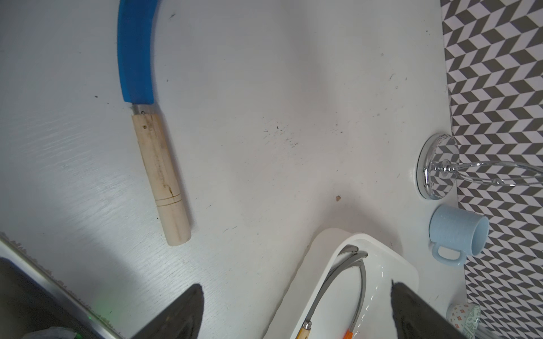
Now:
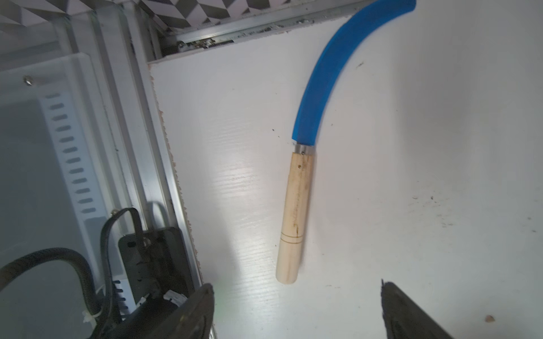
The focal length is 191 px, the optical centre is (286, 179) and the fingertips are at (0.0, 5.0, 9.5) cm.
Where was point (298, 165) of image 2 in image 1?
[142, 126]
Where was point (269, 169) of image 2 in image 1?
[112, 142]
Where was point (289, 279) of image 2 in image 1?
[182, 238]
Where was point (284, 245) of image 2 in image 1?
[163, 210]
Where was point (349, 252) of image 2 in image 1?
[230, 193]
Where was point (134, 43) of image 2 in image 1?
out of view
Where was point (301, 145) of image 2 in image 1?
[138, 105]
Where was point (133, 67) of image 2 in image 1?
out of view
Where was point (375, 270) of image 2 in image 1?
[257, 199]
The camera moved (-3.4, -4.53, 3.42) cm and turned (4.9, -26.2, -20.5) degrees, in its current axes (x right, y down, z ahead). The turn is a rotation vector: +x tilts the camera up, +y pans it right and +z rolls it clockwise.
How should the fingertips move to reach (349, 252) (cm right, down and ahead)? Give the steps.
Same point in image 1: (230, 193)
Lens distortion: small, but non-square pixels can throw off triangulation
Depth ≈ 21.6 cm
Right of the camera ≈ 7.0 cm
Down from the camera ≈ 7.6 cm
From the fingertips = (right, down, depth) − fingertips = (7.0, 7.6, 21.6) − (0.0, 5.0, 9.5) = (7.0, 2.6, 12.1) cm
Would closing now pinch that exact spot? no
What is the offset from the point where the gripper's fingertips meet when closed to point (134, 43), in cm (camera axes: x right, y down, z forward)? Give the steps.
Same point in image 1: out of view, so can't triangulate
Depth ≈ 19.2 cm
Right of the camera ≈ -15.3 cm
Down from the camera ≈ -12.9 cm
From the fingertips = (right, down, depth) − fingertips = (-15.3, -12.9, 19.2) − (0.0, 5.0, 9.5) = (-15.3, -17.9, 9.7) cm
Would closing now pinch that exact spot? no
